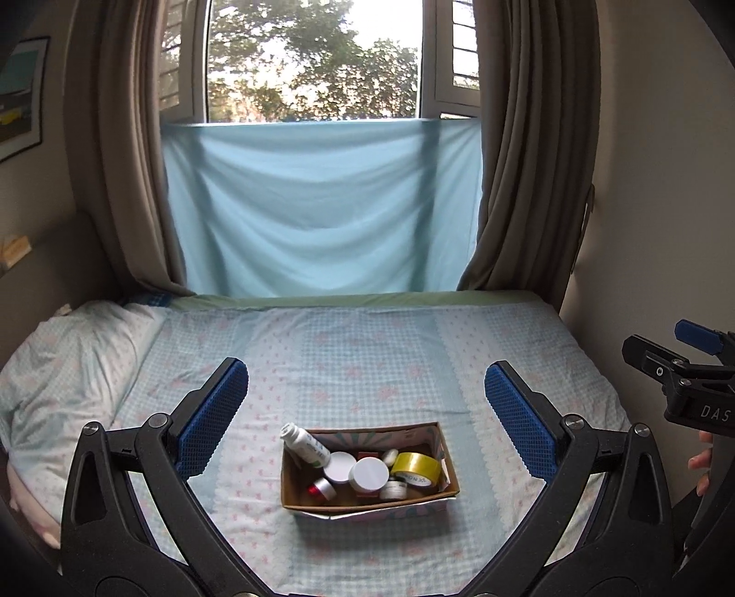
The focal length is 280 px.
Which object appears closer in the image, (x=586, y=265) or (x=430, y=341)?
(x=430, y=341)

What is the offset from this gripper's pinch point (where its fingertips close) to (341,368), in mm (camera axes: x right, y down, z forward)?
(-71, 209, 623)

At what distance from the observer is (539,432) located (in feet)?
0.219

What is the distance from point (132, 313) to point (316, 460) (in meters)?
0.838

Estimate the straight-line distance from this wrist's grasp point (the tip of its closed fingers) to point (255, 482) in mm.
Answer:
570

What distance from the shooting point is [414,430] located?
518mm

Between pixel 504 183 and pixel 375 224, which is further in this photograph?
pixel 375 224

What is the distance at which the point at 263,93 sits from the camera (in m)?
0.847

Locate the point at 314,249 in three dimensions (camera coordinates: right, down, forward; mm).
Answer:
(-218, -131, 1159)

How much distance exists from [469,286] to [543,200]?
1.533 ft

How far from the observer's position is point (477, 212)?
1.086 m

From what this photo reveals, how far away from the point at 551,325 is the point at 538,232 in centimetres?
36.2

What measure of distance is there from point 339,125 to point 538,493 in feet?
4.130

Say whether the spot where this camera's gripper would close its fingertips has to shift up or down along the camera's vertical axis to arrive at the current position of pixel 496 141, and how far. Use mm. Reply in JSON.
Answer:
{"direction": "up", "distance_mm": 508}

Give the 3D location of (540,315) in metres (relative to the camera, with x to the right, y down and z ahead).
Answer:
(0.653, 0.130, 0.919)

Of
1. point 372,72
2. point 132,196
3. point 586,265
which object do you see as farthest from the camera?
point 586,265

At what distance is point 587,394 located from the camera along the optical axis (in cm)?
60.1

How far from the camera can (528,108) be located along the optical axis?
678 mm

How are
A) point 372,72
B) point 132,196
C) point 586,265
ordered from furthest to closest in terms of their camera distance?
point 586,265 > point 372,72 > point 132,196

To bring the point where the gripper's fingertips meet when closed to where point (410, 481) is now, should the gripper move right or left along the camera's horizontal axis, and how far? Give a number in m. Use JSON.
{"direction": "right", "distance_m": 0.088}

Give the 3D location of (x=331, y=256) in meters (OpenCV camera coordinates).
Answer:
(-0.151, -0.105, 1.182)

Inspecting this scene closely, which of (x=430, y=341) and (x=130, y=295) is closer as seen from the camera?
(x=430, y=341)

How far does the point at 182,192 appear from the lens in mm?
968

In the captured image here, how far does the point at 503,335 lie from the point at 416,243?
537 millimetres

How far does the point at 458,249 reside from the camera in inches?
47.78

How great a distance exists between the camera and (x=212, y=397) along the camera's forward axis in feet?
0.274

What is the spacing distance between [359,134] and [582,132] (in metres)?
0.865
